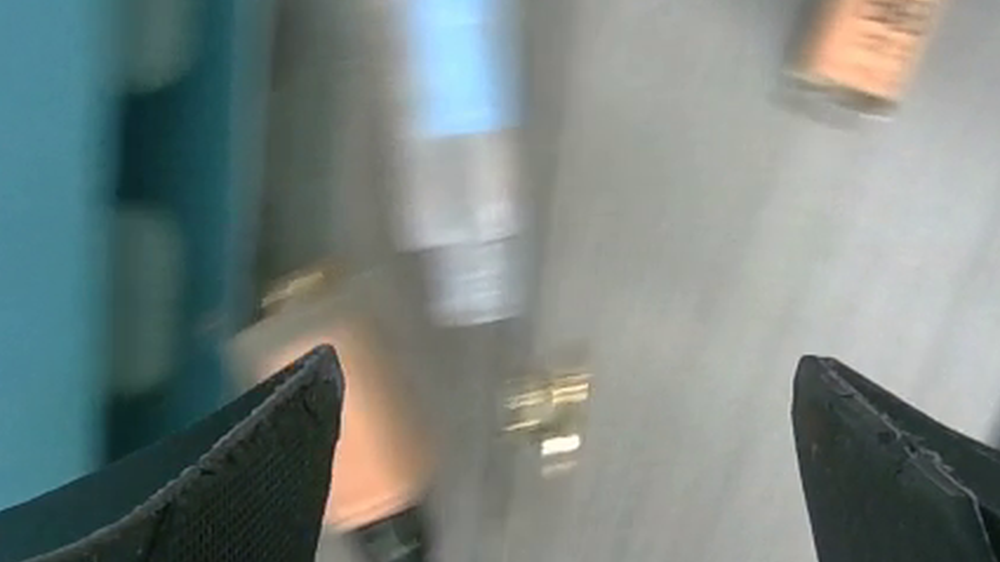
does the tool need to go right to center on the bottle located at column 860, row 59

yes

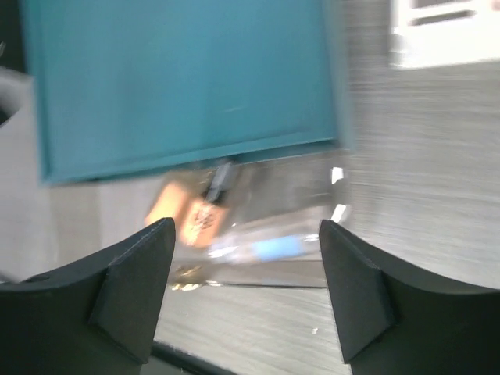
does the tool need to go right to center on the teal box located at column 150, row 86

no

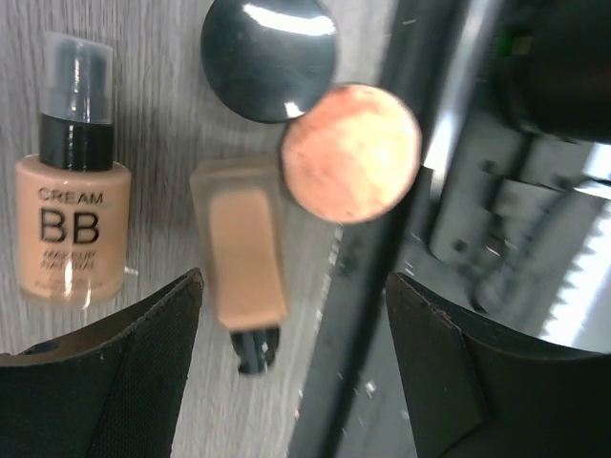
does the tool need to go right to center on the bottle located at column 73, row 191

no

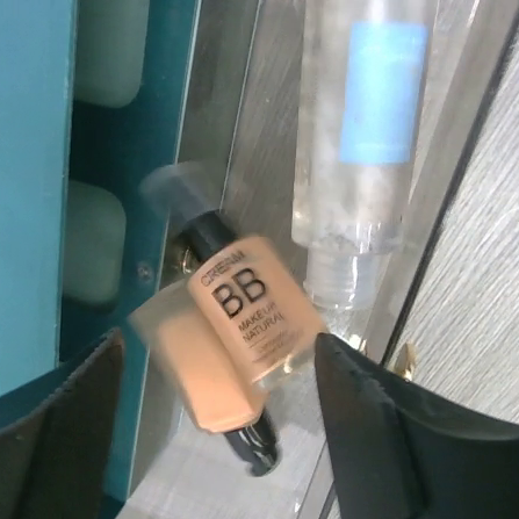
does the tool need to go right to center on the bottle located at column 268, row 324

yes

